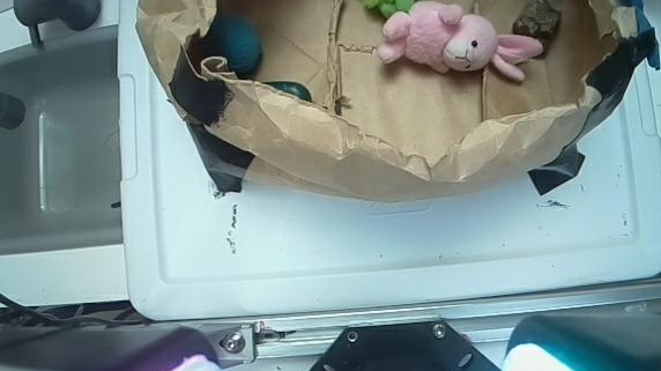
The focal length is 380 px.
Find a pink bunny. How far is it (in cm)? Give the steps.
Position in the image: (453, 39)
Endpoints: (457, 69), (466, 15)
Apparent span = sqrt((466 - 457)**2 + (69 - 15)**2) = 55 px
Actual span ~ 3.5 cm
Distance from the camera = focal length * actual span / apparent span = 380 * 3.5 / 55 = 24.2 cm
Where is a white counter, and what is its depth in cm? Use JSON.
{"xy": [381, 246], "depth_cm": 27.5}
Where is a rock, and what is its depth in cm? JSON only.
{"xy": [539, 16], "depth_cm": 25.6}
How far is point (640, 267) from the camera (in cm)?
26.6
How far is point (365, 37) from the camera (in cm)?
28.0
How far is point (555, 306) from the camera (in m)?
0.27
